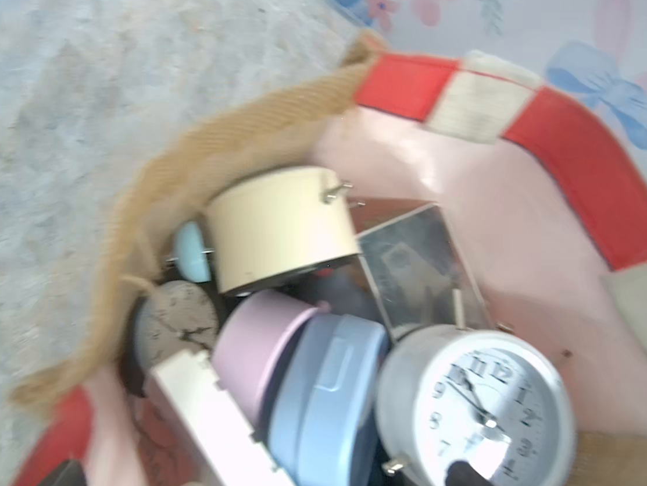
the white round alarm clock at [478, 411] camera depth:
20.5 centimeters.
distance from pixel [458, 106] to the white round alarm clock at [478, 411]:
14.1 centimeters.
pixel [230, 429] depth estimate:
17.4 centimeters.
pixel [458, 106] z distance from camera:
20.2 centimeters.
